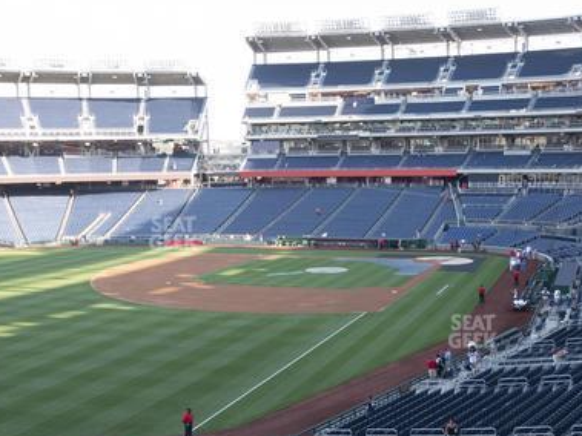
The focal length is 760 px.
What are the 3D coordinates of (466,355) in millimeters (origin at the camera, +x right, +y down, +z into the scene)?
(7149, 5612, 30299)

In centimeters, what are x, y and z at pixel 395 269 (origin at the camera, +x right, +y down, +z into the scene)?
(750, 370, 5378)

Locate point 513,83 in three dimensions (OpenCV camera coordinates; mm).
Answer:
(23376, -14057, 79232)

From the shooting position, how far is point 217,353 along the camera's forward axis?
105ft

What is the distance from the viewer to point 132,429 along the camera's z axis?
23.4m

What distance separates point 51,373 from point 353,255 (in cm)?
3671

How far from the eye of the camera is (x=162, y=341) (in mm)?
33844

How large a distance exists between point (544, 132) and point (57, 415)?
6077 cm

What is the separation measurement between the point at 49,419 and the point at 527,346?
17926 millimetres

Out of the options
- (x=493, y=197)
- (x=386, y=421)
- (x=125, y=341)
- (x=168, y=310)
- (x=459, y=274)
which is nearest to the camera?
(x=386, y=421)

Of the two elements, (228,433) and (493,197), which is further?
(493,197)

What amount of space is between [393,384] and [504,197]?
47.5m

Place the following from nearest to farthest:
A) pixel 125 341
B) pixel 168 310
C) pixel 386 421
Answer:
pixel 386 421 < pixel 125 341 < pixel 168 310

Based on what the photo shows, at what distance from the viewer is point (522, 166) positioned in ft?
238

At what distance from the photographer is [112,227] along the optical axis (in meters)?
78.8

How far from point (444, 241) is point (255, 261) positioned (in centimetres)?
1701

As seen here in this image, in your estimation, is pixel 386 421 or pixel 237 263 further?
pixel 237 263

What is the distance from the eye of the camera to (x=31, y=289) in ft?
155

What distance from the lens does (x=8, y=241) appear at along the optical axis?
243 ft

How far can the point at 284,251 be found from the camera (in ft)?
221

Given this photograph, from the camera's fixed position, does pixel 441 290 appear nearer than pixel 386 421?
No

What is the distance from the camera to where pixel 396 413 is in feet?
72.3

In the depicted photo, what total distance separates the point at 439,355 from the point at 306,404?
6.10 meters
